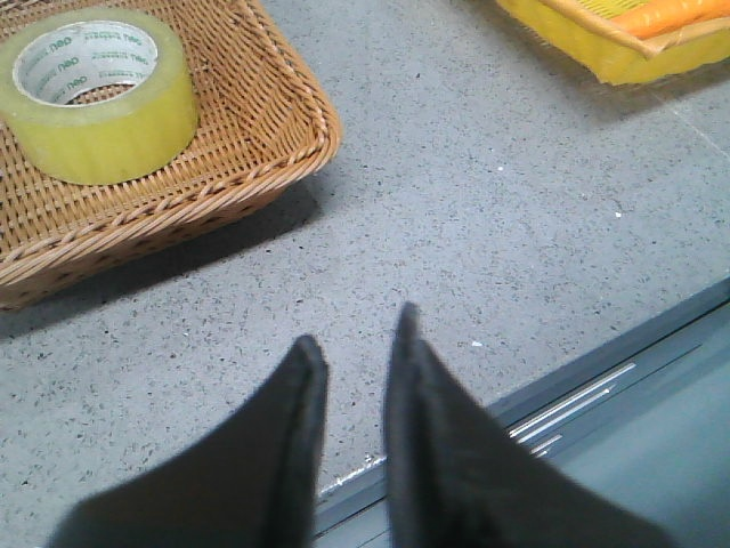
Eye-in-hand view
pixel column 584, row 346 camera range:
310 mm
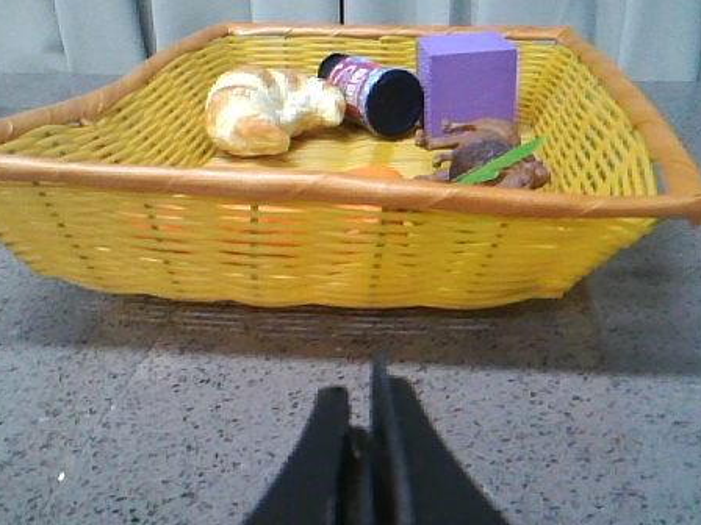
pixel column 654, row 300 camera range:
341 mm
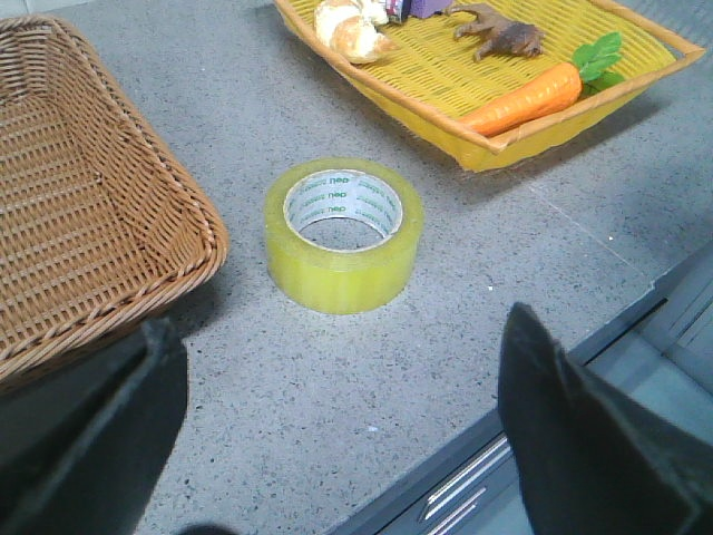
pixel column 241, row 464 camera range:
303 mm
